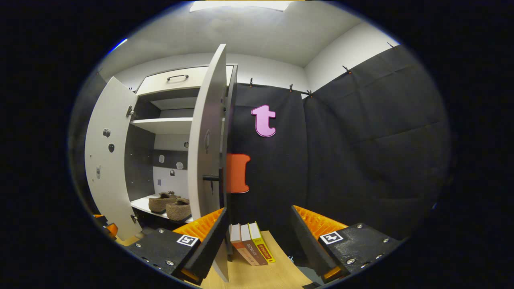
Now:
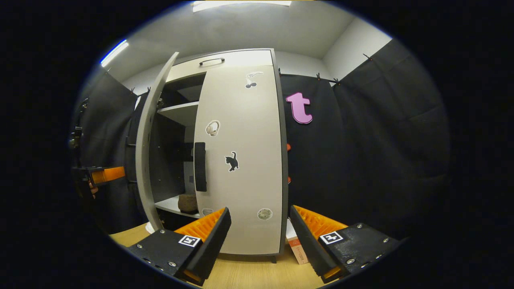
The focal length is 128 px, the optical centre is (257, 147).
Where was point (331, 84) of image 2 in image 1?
[303, 96]
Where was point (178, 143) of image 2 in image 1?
[148, 150]
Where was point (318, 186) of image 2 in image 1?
[275, 197]
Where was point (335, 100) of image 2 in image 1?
[303, 114]
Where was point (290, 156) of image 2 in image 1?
[248, 167]
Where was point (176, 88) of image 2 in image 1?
[148, 100]
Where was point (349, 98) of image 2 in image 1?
[318, 113]
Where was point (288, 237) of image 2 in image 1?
[232, 239]
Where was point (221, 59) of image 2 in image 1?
[186, 76]
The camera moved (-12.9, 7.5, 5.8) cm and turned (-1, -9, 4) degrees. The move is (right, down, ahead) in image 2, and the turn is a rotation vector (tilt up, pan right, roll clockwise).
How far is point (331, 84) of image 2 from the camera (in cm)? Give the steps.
Same point in image 1: (303, 96)
Lens distortion: too large to triangulate
Depth by eye: about 88.0 cm
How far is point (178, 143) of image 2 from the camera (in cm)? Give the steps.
Same point in image 1: (148, 150)
Lens distortion: too large to triangulate
Depth by eye: about 60.6 cm
